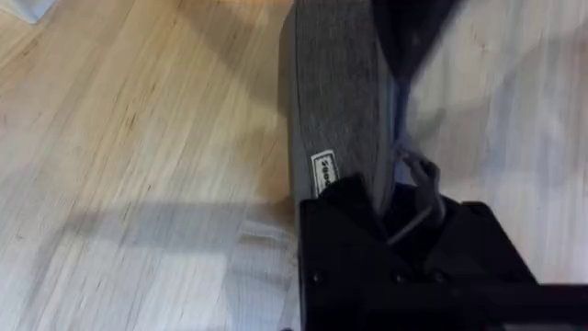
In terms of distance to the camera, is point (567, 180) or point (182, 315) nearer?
point (182, 315)

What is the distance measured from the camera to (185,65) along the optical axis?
0.264 m

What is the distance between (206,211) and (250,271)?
54 millimetres

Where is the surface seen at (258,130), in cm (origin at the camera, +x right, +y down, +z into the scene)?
(-2.6, -3.1, 26.5)

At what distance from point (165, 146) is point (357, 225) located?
0.529 feet

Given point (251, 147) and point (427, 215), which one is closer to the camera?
point (427, 215)

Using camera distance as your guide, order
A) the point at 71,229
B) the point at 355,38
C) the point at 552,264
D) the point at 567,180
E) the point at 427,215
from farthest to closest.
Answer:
the point at 567,180
the point at 552,264
the point at 71,229
the point at 355,38
the point at 427,215

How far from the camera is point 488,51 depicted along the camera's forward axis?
332 millimetres

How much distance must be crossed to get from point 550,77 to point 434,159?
6.77 inches

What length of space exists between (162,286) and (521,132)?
13.39 inches

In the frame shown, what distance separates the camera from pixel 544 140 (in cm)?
32.3

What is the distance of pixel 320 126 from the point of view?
0.701ft

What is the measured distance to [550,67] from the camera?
34.5cm

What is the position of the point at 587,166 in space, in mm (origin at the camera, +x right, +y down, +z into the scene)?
(289, -2, 326)

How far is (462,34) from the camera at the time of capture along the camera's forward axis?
0.330m

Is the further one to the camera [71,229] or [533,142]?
[533,142]

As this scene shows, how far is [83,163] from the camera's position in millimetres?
234

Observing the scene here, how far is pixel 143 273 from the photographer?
0.227 metres

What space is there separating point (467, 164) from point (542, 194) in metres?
0.080

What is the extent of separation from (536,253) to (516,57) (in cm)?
19.3

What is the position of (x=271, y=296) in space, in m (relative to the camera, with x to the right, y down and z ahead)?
(-0.014, 0.092, 0.241)

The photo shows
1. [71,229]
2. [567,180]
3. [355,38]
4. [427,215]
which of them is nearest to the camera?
[427,215]

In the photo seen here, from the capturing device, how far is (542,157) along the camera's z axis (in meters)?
0.318
